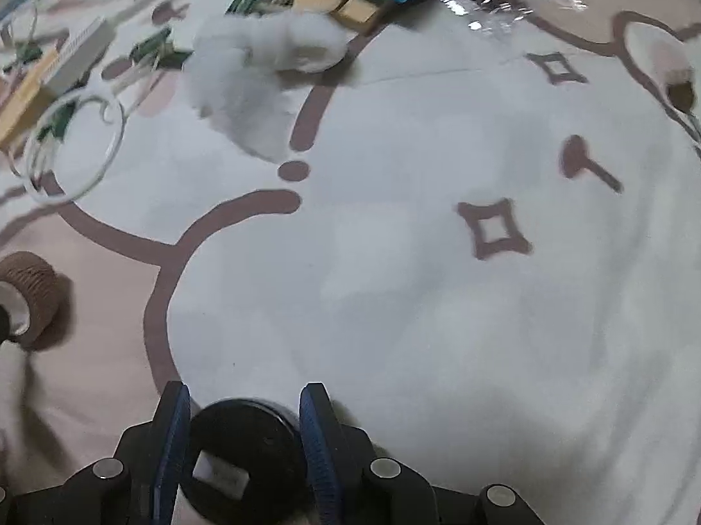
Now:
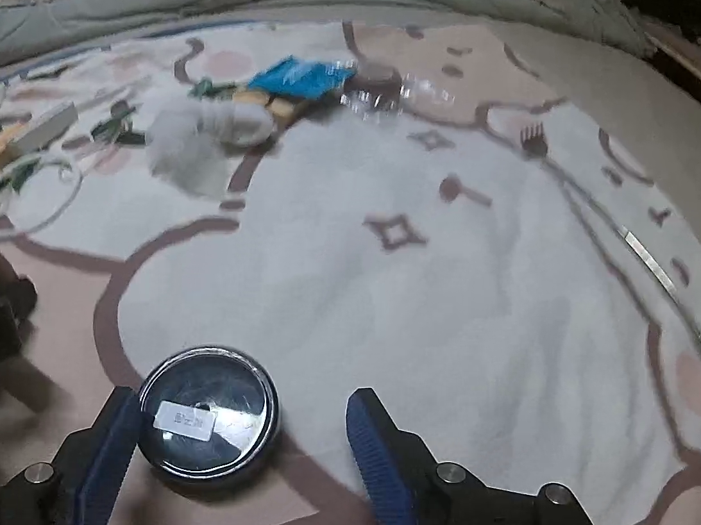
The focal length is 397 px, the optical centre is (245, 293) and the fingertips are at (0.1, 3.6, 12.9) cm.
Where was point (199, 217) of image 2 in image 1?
[254, 189]
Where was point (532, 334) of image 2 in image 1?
[614, 401]
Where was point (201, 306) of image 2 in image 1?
[253, 321]
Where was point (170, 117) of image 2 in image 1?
[209, 48]
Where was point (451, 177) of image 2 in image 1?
[574, 140]
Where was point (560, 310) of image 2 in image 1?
[657, 369]
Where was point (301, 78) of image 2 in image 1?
out of view
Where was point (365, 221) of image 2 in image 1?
[458, 206]
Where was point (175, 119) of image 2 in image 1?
[213, 51]
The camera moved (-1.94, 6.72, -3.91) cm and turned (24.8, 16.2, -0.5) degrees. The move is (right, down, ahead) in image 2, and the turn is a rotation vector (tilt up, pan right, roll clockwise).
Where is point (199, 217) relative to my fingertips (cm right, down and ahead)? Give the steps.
Same point in image 1: (254, 189)
Lens distortion: small
Without the rotation = (254, 189) rotated by (-24.8, -16.2, 0.5) degrees = (139, 364)
Parallax in y = 364 − 217 = 147 px
Pixels from centre = 364 − 293 = 71 px
Depth = (focal length × move down − pixels from centre × move ahead) / parallax = (397 × 6.72 − 71 × (-3.91)) / 147 = (2667.84 − (-277.61)) / 147 = 2945.45 / 147 = 20.0 cm
Right of the camera = (x − centre x) × depth / focal length = (199 − 245) × 20.0 / 397 = -2.3 cm
Down from the camera = (y − centre y) × depth / focal length = (217 − 293) × 20.0 / 397 = -3.8 cm
From the fingertips = (right, down, depth) − fingertips = (-2.3, -3.8, 20.0) − (0.1, 3.6, 12.9) = (-2.4, -7.4, 7.1) cm
Is that point where the fingertips would close? no
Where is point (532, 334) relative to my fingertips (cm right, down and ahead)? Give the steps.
Same point in image 1: (614, 401)
Lens distortion: too large to triangulate
Depth by eye ≈ 14.2 cm
Right of the camera ≈ 12.7 cm
Down from the camera ≈ 1.8 cm
From the fingertips = (right, down, depth) − fingertips = (12.7, 1.8, 14.2) − (0.1, 3.6, 12.9) = (12.6, -1.8, 1.3) cm
Is that point where the fingertips would close? no
